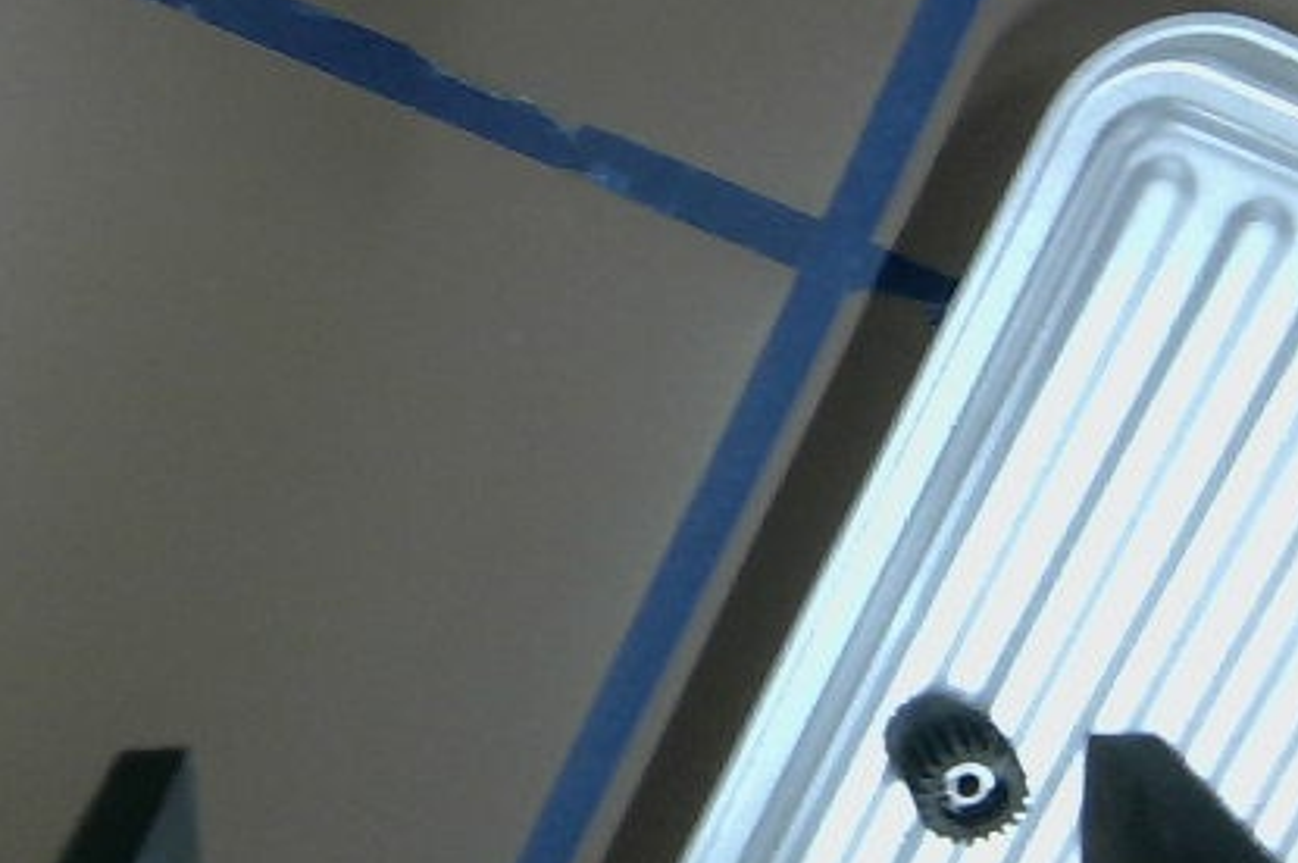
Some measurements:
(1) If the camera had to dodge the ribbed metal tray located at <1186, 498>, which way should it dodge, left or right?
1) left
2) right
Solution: 1
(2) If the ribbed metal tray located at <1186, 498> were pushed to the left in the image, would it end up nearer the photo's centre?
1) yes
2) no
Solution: 1
